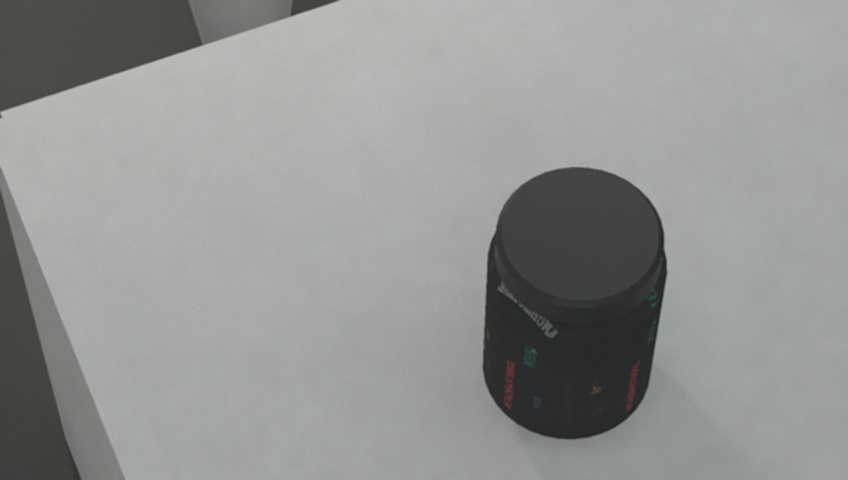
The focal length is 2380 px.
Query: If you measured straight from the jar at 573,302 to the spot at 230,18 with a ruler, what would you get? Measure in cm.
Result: 50.7cm
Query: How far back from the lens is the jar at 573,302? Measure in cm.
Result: 81.3cm
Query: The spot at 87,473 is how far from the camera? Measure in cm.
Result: 111.6cm
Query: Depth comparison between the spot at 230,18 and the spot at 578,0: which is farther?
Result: The spot at 230,18
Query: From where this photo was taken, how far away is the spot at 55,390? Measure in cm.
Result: 113.8cm
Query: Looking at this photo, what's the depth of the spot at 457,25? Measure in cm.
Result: 100.1cm
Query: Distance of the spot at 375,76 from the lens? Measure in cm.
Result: 98.7cm
